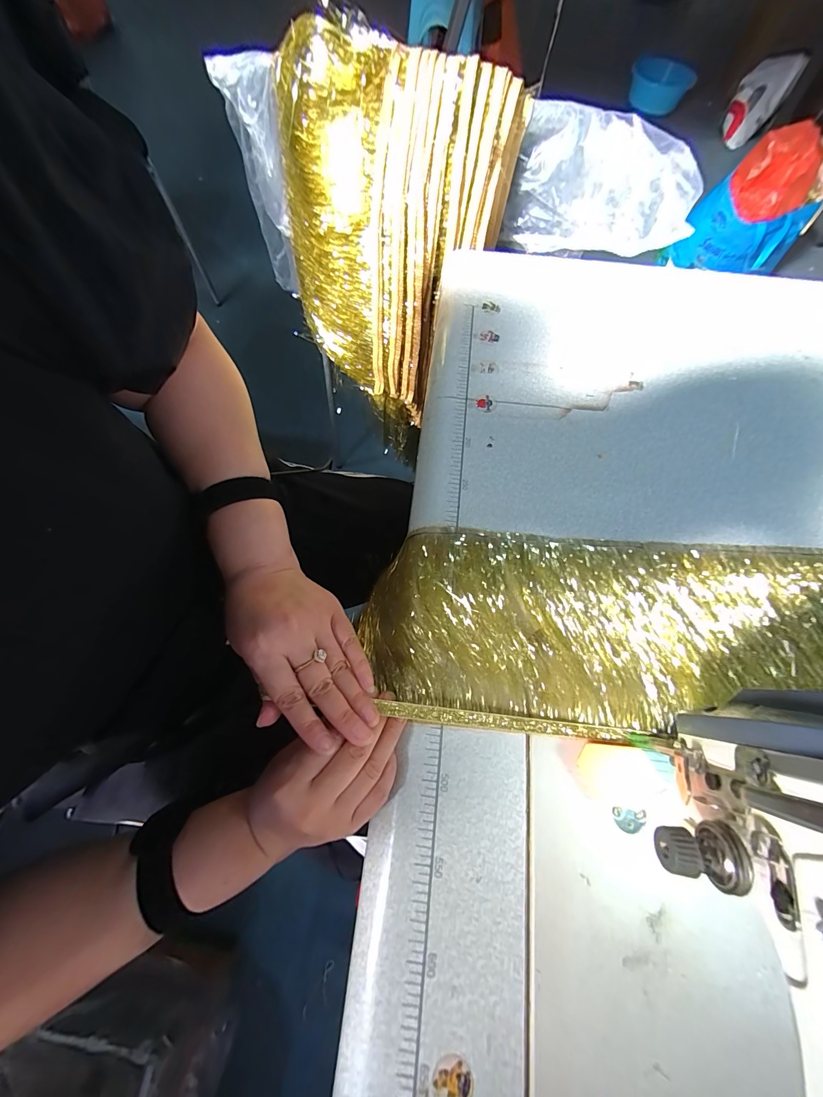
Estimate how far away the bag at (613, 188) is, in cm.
45.8
